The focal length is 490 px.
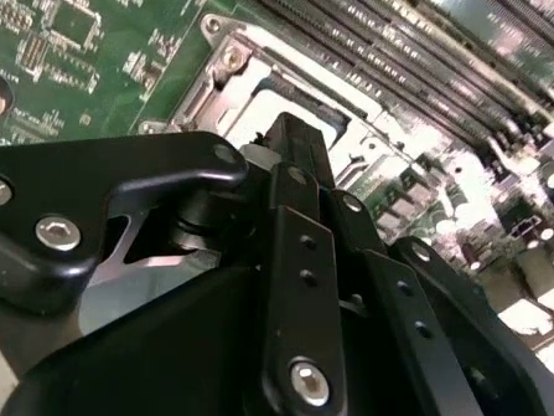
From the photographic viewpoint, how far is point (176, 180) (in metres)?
0.097

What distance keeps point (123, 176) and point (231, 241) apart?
0.030 meters

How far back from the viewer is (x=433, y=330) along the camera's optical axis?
8.6cm

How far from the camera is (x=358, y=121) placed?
20.3cm

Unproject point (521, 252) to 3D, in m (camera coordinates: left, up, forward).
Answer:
(-0.124, -0.022, 0.257)

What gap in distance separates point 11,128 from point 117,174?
0.155 m

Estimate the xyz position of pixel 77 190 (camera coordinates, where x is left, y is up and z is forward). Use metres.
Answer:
(0.033, 0.003, 0.080)

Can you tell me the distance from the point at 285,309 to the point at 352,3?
13.5 cm

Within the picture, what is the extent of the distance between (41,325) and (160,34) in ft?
0.467

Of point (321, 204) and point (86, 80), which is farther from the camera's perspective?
point (86, 80)

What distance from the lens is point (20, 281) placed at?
0.067m

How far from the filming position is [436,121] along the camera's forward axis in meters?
0.204

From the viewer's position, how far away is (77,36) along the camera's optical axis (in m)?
0.184

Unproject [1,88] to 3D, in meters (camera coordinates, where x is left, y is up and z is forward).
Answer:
(0.114, 0.049, 0.195)

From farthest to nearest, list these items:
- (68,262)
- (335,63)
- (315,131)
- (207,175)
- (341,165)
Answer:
1. (341,165)
2. (335,63)
3. (315,131)
4. (207,175)
5. (68,262)

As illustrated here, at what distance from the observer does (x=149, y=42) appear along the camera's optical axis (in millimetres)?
186

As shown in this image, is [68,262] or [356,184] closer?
[68,262]

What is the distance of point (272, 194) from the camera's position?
4.19 inches

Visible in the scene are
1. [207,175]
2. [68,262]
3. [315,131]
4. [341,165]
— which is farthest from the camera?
[341,165]

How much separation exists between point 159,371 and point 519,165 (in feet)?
0.599

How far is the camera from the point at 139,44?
0.187 meters

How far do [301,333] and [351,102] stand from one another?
0.146m

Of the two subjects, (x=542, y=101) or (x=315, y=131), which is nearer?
(x=315, y=131)
